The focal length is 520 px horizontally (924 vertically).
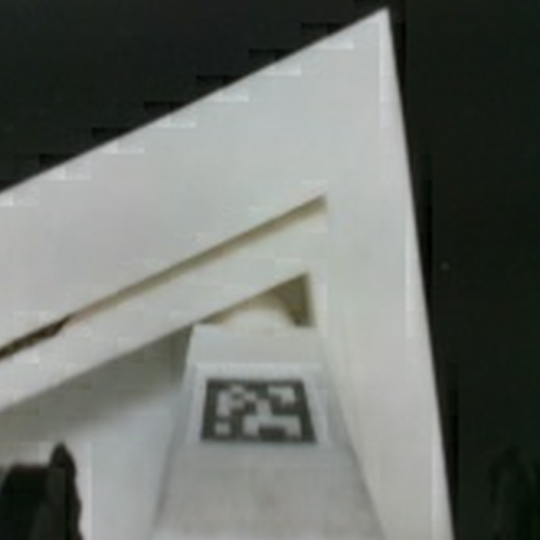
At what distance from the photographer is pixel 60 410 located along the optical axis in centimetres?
15.4

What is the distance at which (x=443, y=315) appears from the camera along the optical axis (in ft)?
0.522

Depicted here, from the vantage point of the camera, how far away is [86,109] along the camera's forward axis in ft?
0.483

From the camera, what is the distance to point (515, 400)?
163 millimetres

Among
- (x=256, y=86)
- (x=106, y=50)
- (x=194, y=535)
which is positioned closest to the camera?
(x=194, y=535)

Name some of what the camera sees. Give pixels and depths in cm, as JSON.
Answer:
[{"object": "leg", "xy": [263, 456], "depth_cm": 8.3}]

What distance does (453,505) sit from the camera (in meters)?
0.166

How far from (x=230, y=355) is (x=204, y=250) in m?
0.018

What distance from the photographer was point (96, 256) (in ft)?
0.406

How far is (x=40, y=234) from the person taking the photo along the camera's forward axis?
123 millimetres

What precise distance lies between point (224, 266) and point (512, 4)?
9.5 cm

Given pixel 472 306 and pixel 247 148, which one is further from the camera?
pixel 472 306

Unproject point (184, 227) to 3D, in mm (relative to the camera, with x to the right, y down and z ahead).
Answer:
(-21, -6, 124)

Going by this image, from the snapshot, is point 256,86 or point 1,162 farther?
point 1,162

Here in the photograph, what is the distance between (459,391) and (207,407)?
96 millimetres

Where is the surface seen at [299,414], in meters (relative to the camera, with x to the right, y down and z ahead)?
(0.005, 0.015, 0.096)

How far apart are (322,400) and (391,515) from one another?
0.146 ft

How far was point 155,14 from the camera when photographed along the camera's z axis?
0.476 ft
